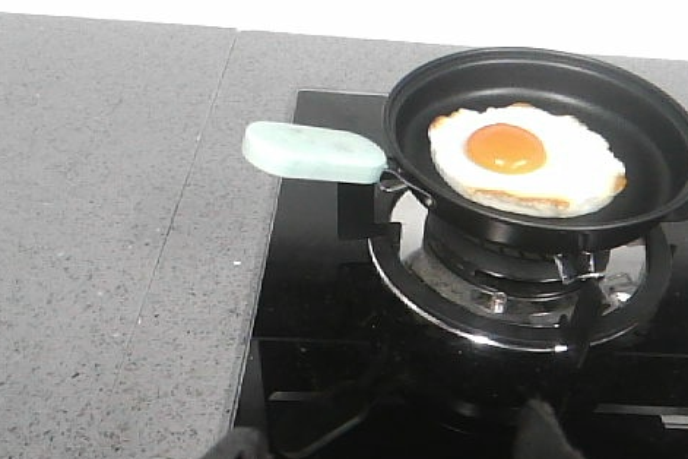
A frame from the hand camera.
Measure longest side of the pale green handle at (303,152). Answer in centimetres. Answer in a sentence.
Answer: Along its longest axis, the pale green handle at (303,152) measures 6.4 centimetres.
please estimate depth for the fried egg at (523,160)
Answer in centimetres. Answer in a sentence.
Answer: The camera is separated from the fried egg at (523,160) by 36.8 centimetres.
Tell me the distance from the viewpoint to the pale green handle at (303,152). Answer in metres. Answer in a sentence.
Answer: Looking through the camera, the pale green handle at (303,152) is about 0.297 metres away.
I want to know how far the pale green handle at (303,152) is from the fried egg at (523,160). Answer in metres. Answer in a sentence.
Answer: In the real scene, the pale green handle at (303,152) and the fried egg at (523,160) are separated by 0.126 metres, point to point.
